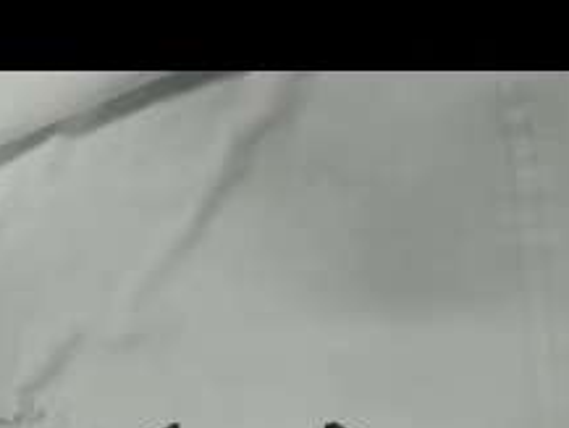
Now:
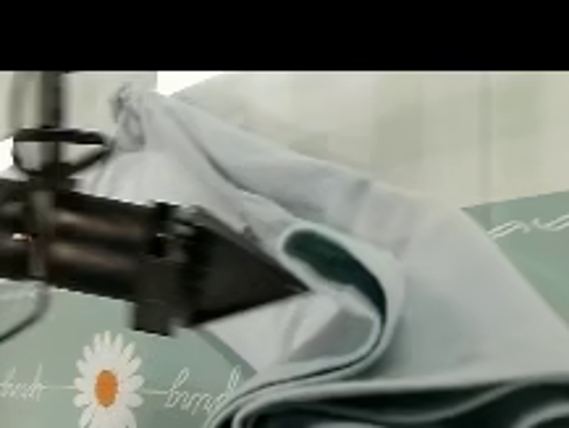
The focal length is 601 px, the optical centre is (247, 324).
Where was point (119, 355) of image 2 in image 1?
out of view
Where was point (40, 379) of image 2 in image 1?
out of view
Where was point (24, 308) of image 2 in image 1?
out of view
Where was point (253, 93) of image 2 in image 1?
out of view
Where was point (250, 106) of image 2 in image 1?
out of view
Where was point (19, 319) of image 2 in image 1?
out of view
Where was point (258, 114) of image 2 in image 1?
out of view
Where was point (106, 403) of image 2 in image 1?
out of view
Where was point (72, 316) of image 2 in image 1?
out of view
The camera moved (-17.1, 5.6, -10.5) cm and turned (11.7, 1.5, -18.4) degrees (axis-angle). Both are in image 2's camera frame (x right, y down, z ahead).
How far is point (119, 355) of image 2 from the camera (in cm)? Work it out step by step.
Match in image 1: out of view, so can't triangulate
Estimated depth ≈ 63.5 cm
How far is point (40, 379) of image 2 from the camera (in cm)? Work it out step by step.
Match in image 1: out of view, so can't triangulate
Estimated depth ≈ 73.3 cm
